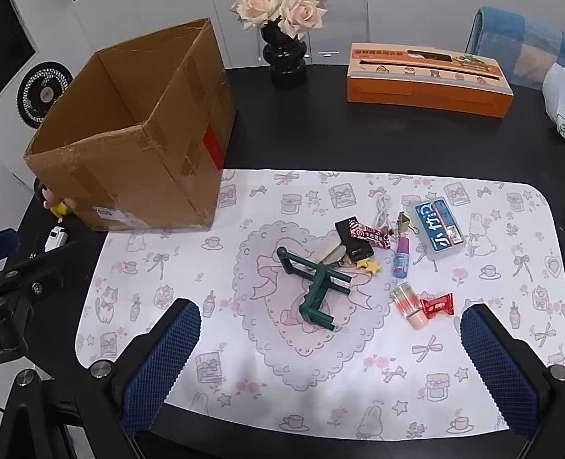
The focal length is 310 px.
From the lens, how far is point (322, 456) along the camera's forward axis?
0.959 ft

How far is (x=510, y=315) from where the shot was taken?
34.5 centimetres

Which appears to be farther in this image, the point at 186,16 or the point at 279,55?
the point at 186,16

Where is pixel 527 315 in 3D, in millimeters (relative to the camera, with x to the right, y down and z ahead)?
(347, 130, 339)

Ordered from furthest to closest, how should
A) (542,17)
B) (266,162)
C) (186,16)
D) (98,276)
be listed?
(186,16) → (542,17) → (266,162) → (98,276)

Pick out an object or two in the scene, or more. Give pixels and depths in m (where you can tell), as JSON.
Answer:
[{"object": "orange tissue box", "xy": [429, 79], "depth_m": 0.514}, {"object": "small purple bottle", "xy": [401, 259], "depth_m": 0.408}, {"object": "red-wrapped candy", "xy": [437, 305], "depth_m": 0.370}, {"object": "coiled white cable", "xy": [382, 210]}, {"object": "blue-and-white packet", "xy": [437, 227], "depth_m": 0.409}, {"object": "black rectangular block", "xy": [353, 241], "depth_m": 0.421}]

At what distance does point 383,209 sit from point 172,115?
1.081ft

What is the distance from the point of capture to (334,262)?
0.419 m

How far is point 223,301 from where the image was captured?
407mm

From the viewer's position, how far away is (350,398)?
0.326m

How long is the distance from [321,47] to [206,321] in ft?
3.876

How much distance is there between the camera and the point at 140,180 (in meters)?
0.376

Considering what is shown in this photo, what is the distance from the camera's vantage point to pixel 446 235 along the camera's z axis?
15.82 inches

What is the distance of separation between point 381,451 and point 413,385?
9.2cm

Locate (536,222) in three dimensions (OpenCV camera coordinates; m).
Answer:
(0.437, -0.009, 0.414)

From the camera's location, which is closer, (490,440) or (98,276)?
(490,440)

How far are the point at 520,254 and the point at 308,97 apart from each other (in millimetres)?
510

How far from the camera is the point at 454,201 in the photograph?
17.86 inches
